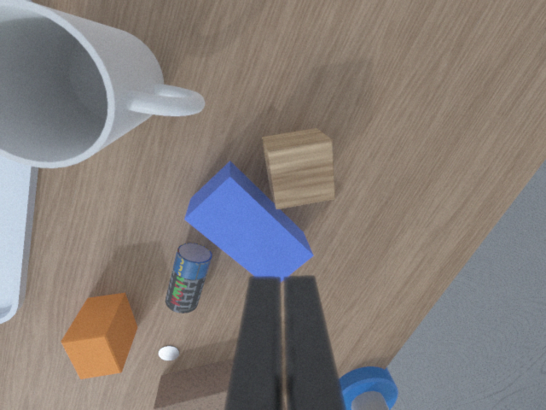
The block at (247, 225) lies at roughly 10.1 inches from the camera.
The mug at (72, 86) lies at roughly 9.2 inches from the camera.
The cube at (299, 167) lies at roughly 9.3 inches from the camera.
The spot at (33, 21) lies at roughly 6.2 inches from the camera.
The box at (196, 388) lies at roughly 13.9 inches from the camera.
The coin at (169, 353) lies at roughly 14.2 inches from the camera.
